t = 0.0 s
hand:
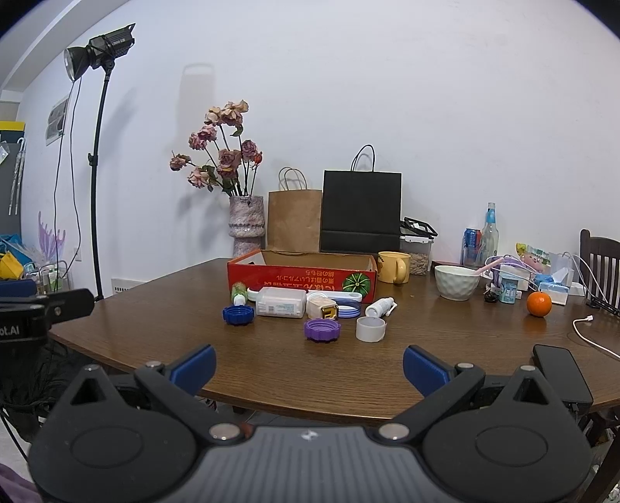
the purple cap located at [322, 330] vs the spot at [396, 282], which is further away I think the spot at [396, 282].
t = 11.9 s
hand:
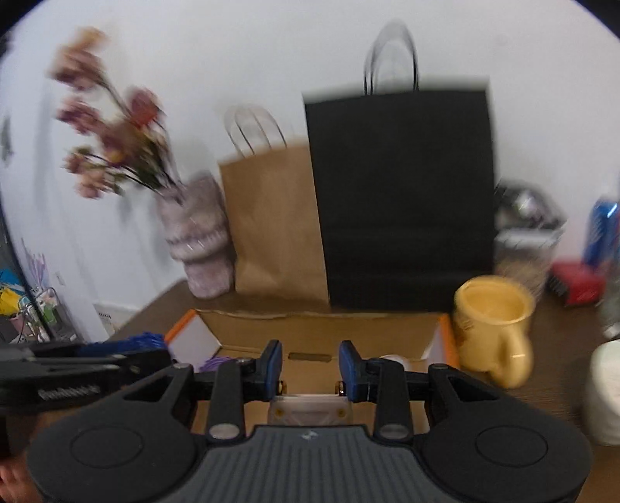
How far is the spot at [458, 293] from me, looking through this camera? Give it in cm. The spot at [458, 293] sits about 31.1 cm away.
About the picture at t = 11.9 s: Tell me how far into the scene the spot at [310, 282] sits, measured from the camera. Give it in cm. I'd estimate 49.1 cm.
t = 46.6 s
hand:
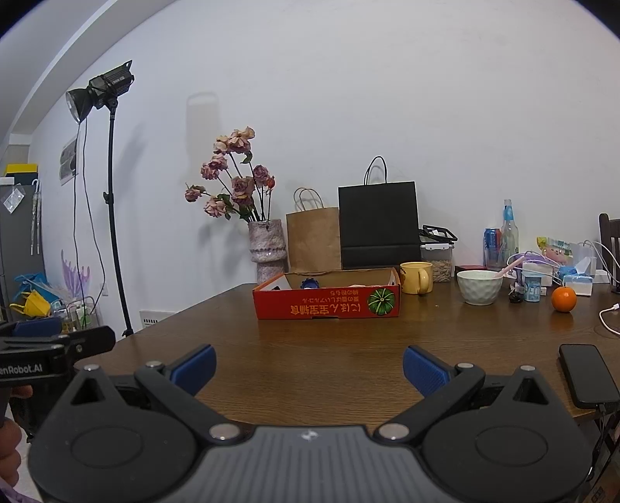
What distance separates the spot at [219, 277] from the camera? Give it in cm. That's 122.9 cm.
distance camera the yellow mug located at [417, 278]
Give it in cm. That's 74.0 cm.
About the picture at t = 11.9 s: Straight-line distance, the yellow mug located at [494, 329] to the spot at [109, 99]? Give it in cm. 96.6 cm or so.
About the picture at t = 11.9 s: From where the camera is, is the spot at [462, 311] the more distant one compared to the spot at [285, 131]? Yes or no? no
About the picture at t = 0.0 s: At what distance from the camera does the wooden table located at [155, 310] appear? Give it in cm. Somewhere near 52.0 cm.
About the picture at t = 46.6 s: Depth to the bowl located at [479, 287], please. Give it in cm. About 57.2 cm.
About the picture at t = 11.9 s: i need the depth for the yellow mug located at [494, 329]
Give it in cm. Approximately 25.6 cm.
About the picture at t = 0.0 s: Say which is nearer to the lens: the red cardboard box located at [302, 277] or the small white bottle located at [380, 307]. The small white bottle is the nearer one.
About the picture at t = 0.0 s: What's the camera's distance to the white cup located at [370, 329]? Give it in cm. 41.7 cm, roughly.
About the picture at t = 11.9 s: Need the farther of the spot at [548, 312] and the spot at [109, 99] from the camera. The spot at [109, 99] lies farther out.
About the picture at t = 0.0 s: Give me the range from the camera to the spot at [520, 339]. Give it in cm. Somewhere near 40.4 cm.
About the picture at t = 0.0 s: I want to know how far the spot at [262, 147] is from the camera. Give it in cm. About 101.2 cm.
